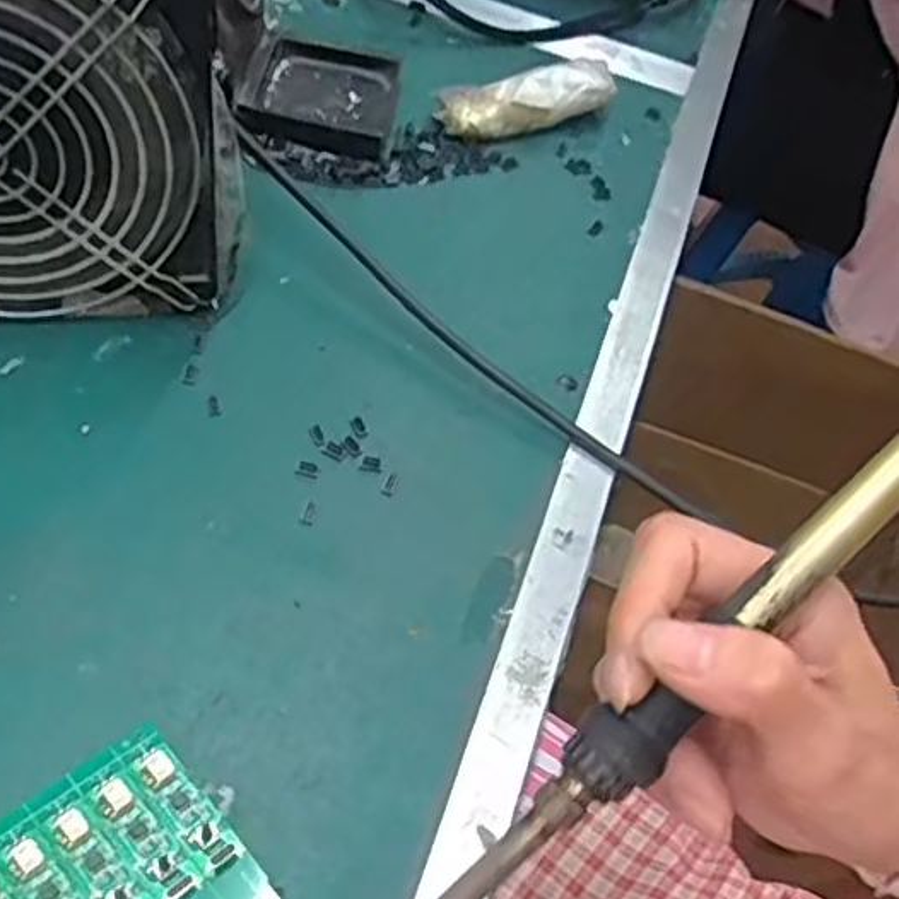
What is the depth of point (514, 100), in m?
0.462
